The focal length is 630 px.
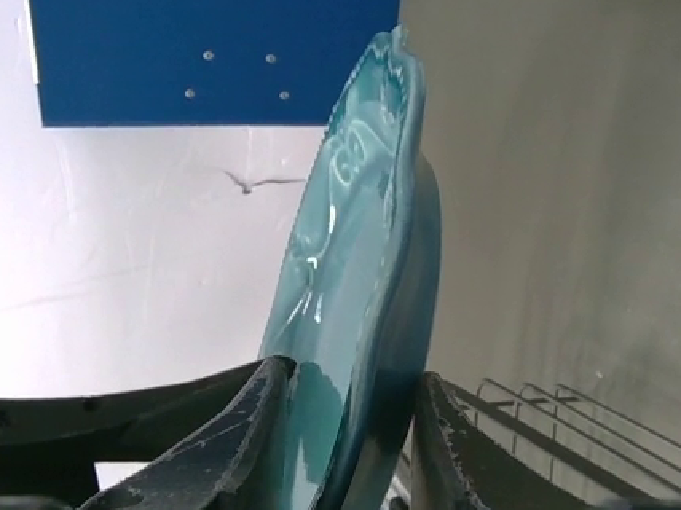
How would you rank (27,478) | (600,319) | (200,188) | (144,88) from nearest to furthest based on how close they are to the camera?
(27,478)
(600,319)
(144,88)
(200,188)

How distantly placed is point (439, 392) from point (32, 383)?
65.6 cm

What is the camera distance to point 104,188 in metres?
0.614

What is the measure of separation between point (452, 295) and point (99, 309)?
1.234ft

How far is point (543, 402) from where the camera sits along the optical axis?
42.4cm

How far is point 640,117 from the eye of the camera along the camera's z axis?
0.332 m

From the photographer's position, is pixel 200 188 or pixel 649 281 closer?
pixel 649 281

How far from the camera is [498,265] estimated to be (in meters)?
0.457

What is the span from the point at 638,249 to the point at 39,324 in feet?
1.863

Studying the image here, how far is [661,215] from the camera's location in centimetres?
32.4

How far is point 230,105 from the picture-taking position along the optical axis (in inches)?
21.68

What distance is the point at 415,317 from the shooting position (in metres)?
0.128

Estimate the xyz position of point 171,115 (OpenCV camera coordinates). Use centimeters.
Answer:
(-14.1, -11.6, 53.5)

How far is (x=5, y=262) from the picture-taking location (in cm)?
60.6

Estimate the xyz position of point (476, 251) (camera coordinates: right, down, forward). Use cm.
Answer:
(10.5, -0.3, 48.1)

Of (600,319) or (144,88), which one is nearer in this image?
(600,319)

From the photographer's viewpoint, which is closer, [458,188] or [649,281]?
[649,281]

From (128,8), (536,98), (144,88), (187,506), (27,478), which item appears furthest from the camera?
(144,88)

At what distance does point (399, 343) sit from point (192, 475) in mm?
55

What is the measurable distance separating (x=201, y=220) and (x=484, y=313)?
0.328 metres

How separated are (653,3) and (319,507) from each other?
0.314m

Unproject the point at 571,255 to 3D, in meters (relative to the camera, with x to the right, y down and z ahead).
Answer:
(0.145, 0.001, 0.387)

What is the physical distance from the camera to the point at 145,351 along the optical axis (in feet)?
2.320
